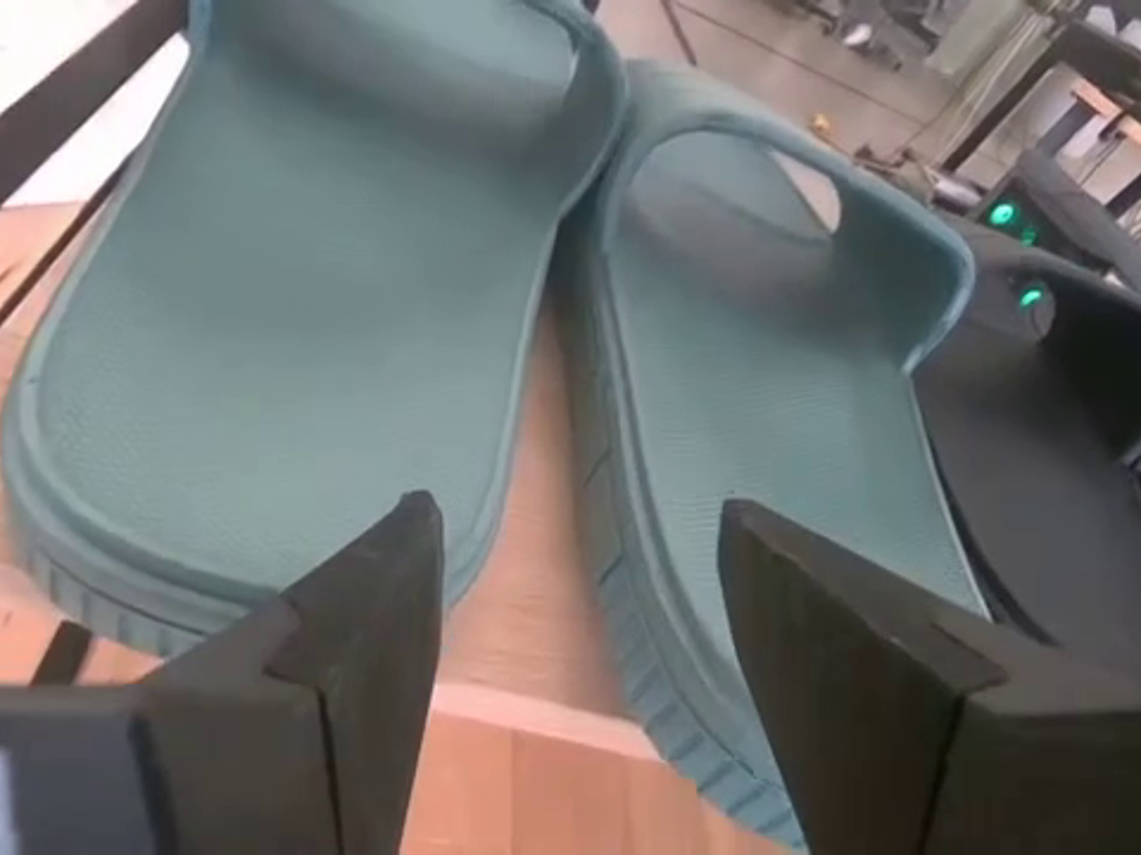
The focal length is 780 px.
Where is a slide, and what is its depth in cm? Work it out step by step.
Pixel: (272, 371)
Edge pixels: (88, 244), (523, 374)
Apparent span = √((523 - 88)² + (374 - 244)²) = 454 px
Physical span ≈ 8.2 cm
Distance from the camera = focal length × physical span / apparent span = 780 × 8.2 / 454 = 14.1 cm
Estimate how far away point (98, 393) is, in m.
0.119
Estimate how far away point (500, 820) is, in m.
0.264
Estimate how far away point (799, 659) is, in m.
0.084
